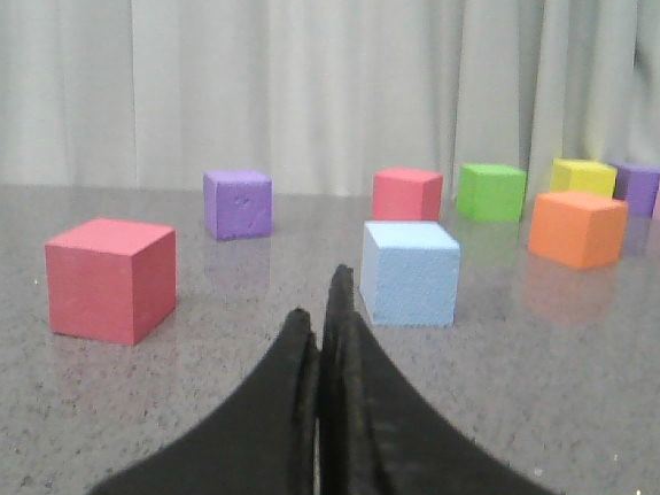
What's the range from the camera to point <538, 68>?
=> ~747 mm
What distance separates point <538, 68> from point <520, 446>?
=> ~603 mm
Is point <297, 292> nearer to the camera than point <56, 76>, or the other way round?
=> Point <297, 292>
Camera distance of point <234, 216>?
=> ~566 mm
